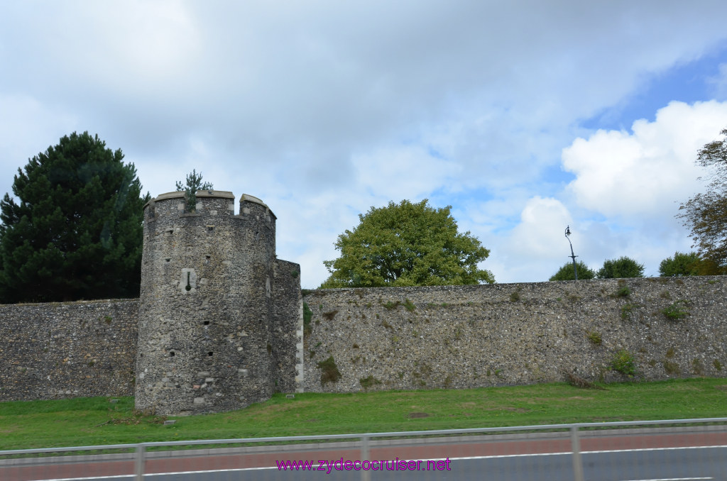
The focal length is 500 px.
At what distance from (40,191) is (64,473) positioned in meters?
27.7

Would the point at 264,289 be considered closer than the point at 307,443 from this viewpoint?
No

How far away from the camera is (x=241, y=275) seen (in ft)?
63.6

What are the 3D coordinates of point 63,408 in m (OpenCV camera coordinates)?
(-11.97, 6.73, 19.77)

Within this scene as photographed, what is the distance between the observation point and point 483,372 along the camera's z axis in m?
22.2

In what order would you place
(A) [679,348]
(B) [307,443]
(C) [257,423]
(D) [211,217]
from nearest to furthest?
(B) [307,443] → (C) [257,423] → (D) [211,217] → (A) [679,348]

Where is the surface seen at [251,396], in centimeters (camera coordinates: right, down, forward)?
(-424, 594, 1878)

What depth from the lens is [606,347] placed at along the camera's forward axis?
22.7 meters

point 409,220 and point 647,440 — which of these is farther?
point 409,220

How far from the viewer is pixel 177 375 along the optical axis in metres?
17.9

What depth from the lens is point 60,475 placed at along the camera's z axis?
6457mm

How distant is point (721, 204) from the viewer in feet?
107

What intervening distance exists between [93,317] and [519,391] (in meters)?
18.6

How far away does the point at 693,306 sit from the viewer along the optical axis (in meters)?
23.5

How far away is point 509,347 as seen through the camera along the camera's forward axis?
2262 cm

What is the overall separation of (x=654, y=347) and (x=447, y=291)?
9.81 metres

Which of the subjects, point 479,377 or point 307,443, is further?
point 479,377

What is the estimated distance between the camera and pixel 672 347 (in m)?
22.8

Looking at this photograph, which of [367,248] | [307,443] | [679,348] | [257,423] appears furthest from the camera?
[367,248]

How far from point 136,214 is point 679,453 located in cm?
3232

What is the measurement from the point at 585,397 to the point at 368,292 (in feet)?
32.8

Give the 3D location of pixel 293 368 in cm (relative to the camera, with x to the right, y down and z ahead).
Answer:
(-306, 561, 2169)

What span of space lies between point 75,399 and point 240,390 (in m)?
7.69
